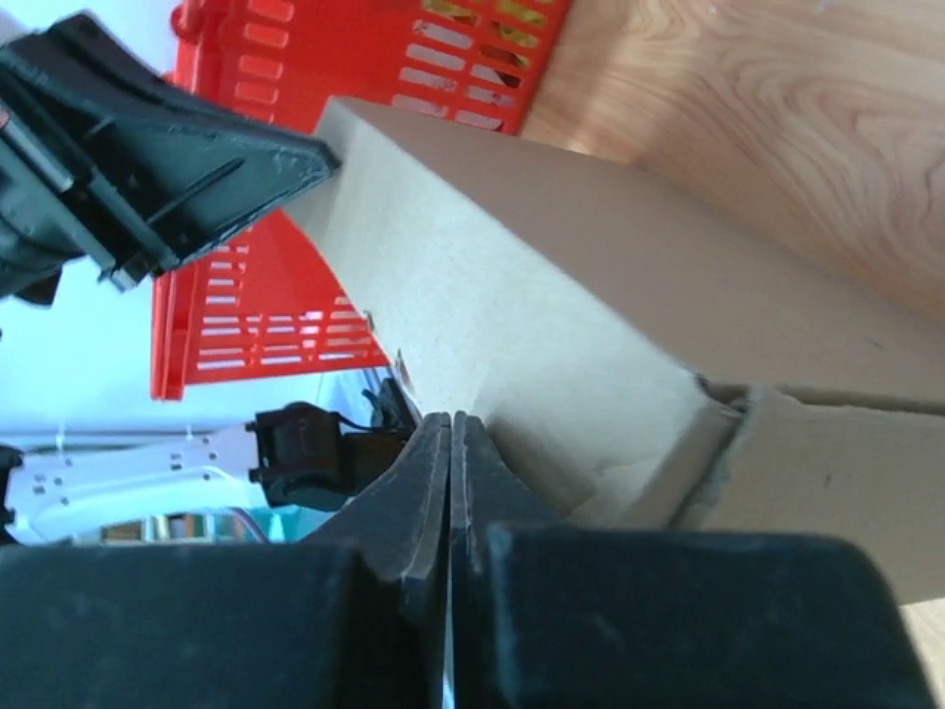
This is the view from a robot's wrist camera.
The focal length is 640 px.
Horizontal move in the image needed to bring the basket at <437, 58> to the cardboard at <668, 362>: right.
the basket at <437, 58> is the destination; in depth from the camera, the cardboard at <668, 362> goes farther
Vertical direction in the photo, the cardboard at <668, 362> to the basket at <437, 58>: up.
